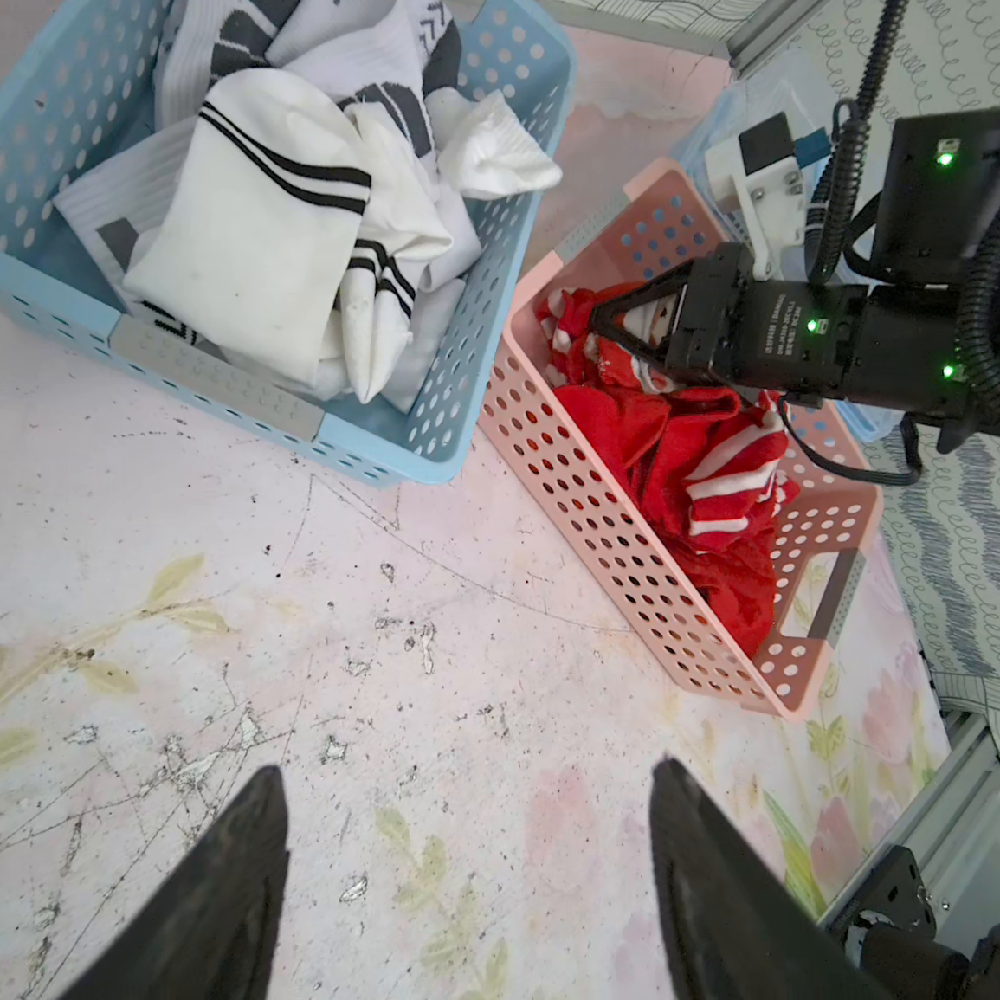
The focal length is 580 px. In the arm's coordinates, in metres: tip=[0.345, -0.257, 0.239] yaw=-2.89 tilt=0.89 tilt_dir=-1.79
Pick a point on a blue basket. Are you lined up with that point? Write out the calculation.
Blue basket: pixel (227, 383)
Where the gripper would land if lowered vertically: (246, 703)
Error right in the picture ≈ -0.033 m
Error up in the picture ≈ 0.113 m
Picture right, in the arm's axes = (cos(yaw), sin(yaw)) = (cos(-2.89), sin(-2.89)) = (-0.969, -0.249)
Picture up, in the arm's axes = (-sin(yaw), cos(yaw)) = (0.249, -0.969)
Move = error right × picture right + error up × picture up = -0.033 × (-0.969, -0.249) + 0.113 × (0.249, -0.969) = (0.060, -0.101) m
Target = tip + move = (0.345, -0.257) + (0.060, -0.101) = (0.405, -0.358) m
Distance to move = √(0.060² + (-0.101)²) = 0.117 m
Lined up (within 0.02 m)? 0.117 ≥ 0.02, so no
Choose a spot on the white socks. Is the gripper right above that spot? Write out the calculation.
White socks: pixel (272, 259)
Where the gripper would land if lowered vertically: (246, 703)
Error right in the picture ≈ -0.020 m, ignoring height (the point only appears right of the landing spot because of the viewpoint)
Error up in the picture ≈ 0.175 m
Picture right, in the arm's axes = (cos(yaw), sin(yaw)) = (cos(-2.89), sin(-2.89)) = (-0.969, -0.249)
Picture up, in the arm's axes = (-sin(yaw), cos(yaw)) = (0.249, -0.969)
Move = error right × picture right + error up × picture up = -0.020 × (-0.969, -0.249) + 0.175 × (0.249, -0.969) = (0.063, -0.165) m
Target = tip + move = (0.345, -0.257) + (0.063, -0.165) = (0.408, -0.422) m
Distance to move = √(0.063² + (-0.165)²) = 0.177 m
Lined up (within 0.02 m)? 0.177 ≥ 0.02, so no
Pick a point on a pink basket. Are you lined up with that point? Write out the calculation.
Pink basket: pixel (596, 538)
Where the gripper would land if lowered vertically: (246, 703)
Error right in the picture ≈ 0.191 m
Error up in the picture ≈ 0.085 m
Picture right, in the arm's axes = (cos(yaw), sin(yaw)) = (cos(-2.89), sin(-2.89)) = (-0.969, -0.249)
Picture up, in the arm's axes = (-sin(yaw), cos(yaw)) = (0.249, -0.969)
Move = error right × picture right + error up × picture up = 0.191 × (-0.969, -0.249) + 0.085 × (0.249, -0.969) = (-0.164, -0.130) m
Target = tip + move = (0.345, -0.257) + (-0.164, -0.130) = (0.181, -0.387) m
Distance to move = √((-0.164)² + (-0.130)²) = 0.209 m
Lined up (within 0.02 m)? 0.209 ≥ 0.02, so no
